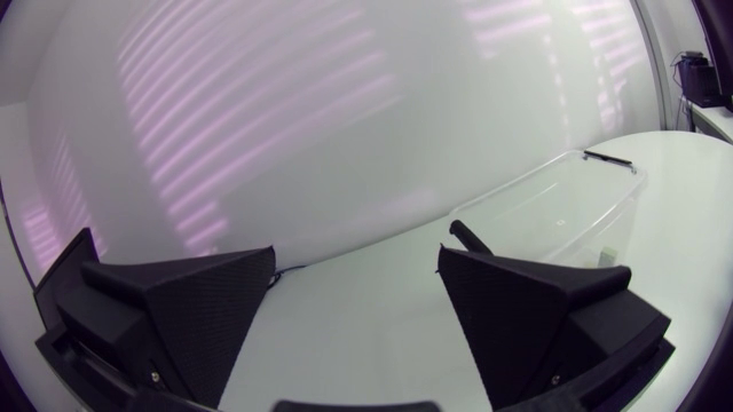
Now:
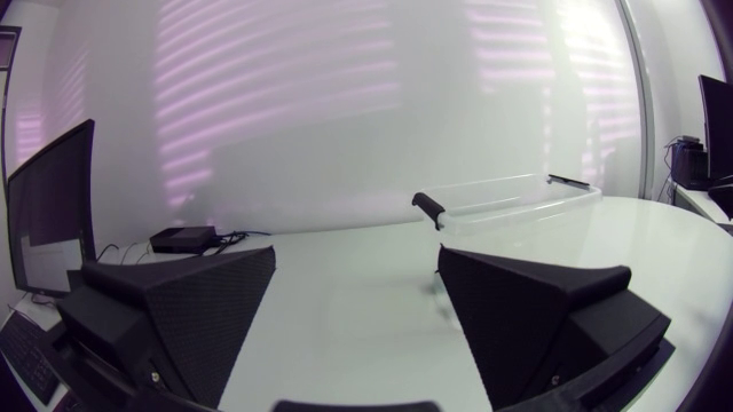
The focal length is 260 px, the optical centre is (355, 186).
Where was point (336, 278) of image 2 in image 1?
[384, 309]
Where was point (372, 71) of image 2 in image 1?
[360, 69]
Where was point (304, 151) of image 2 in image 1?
[313, 175]
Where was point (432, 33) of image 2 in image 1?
[412, 9]
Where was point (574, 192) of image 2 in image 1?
[617, 173]
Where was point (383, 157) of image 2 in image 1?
[397, 158]
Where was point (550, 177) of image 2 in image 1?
[585, 154]
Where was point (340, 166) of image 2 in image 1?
[356, 180]
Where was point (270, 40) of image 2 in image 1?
[241, 68]
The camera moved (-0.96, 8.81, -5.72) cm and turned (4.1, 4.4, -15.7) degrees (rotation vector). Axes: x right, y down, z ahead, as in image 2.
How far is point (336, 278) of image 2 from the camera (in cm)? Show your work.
Match in image 1: (384, 309)
Lens distortion: too large to triangulate
Depth by eye ≈ 50.9 cm
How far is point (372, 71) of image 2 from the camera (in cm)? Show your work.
Match in image 1: (360, 69)
Lens distortion: too large to triangulate
Depth by eye ≈ 72.6 cm
